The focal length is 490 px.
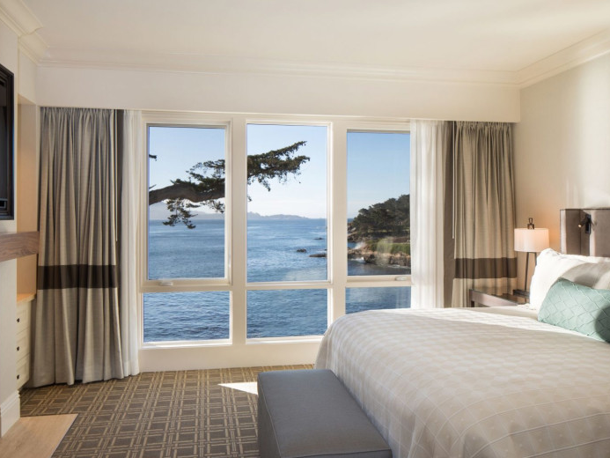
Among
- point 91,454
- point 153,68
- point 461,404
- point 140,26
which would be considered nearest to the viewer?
point 461,404

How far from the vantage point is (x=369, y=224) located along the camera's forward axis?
15.3 ft

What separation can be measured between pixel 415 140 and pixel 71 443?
3578 mm

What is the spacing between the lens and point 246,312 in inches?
172

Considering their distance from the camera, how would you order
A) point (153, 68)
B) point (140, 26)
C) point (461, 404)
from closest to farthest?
point (461, 404) → point (140, 26) → point (153, 68)

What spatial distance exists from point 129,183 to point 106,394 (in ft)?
5.41

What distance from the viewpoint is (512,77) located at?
4.53m

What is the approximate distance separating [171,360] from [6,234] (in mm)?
1933

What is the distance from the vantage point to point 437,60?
4129mm

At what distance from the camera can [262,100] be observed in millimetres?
4186

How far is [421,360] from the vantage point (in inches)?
84.3

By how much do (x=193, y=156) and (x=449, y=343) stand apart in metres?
2.83

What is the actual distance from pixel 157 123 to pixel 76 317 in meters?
1.75

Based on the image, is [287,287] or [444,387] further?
[287,287]

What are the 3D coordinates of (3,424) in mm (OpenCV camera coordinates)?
(-1817, 1179, 2909)

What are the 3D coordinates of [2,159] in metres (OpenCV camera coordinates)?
(-1.74, -0.40, 2.78)

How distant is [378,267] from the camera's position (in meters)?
4.68

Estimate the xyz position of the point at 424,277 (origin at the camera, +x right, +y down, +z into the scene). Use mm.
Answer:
(1104, 443, 4528)

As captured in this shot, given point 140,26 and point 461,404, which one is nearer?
point 461,404

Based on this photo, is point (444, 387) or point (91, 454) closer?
point (444, 387)

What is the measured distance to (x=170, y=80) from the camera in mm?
4036

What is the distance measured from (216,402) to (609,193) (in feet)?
10.6

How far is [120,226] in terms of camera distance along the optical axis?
13.1 feet
